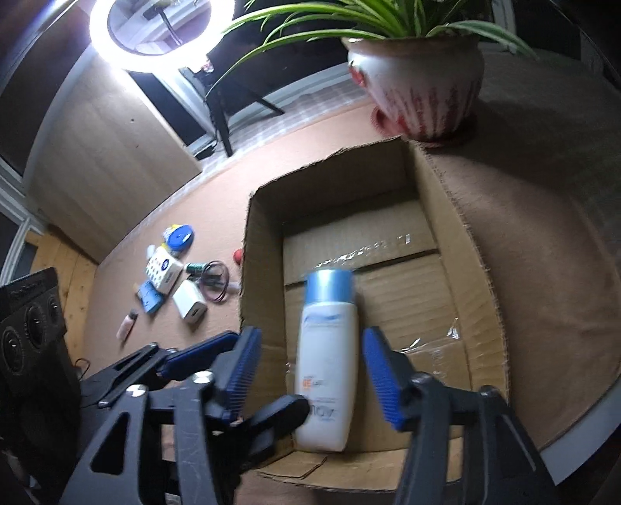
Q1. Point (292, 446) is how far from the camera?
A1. 16.8 cm.

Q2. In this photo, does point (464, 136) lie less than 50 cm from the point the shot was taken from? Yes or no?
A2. Yes.

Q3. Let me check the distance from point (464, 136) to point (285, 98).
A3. 40.8 cm.

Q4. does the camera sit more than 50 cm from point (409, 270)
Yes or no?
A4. No.

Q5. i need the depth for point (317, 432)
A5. 14.7 cm.

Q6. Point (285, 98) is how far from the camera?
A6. 44.7 cm.

